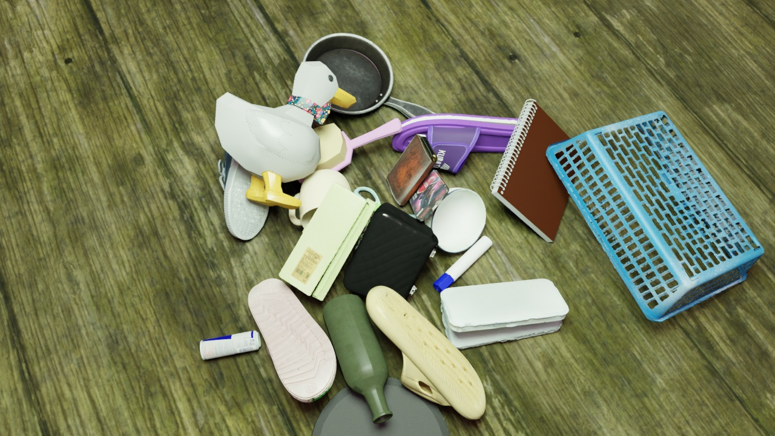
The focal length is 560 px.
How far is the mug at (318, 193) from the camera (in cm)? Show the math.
Edge pixels: (289, 217), (342, 174)
True size: about 12.4 cm
Apparent size = sqrt((342 - 289)^2 + (217 - 174)^2) = 68 px
Distance = focal length * true size / apparent size = 560 * 12.4 / 68 = 102.1 cm
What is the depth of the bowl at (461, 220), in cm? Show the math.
Edge pixels: (457, 187), (457, 253)
True size: about 11.8 cm
Apparent size = 253 - 187 = 66 px
Distance = focal length * true size / apparent size = 560 * 11.8 / 66 = 100.1 cm
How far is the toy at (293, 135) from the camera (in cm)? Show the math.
Edge pixels: (224, 150), (355, 99)
True size: about 24.1 cm
Apparent size = sqrt((355 - 224)^2 + (150 - 99)^2) = 141 px
Distance = focal length * true size / apparent size = 560 * 24.1 / 141 = 95.7 cm
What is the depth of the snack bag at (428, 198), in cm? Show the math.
Edge pixels: (442, 179), (414, 216)
True size: about 8.1 cm
Apparent size = sqrt((442 - 414)^2 + (216 - 179)^2) = 46 px
Distance = focal length * true size / apparent size = 560 * 8.1 / 46 = 98.6 cm
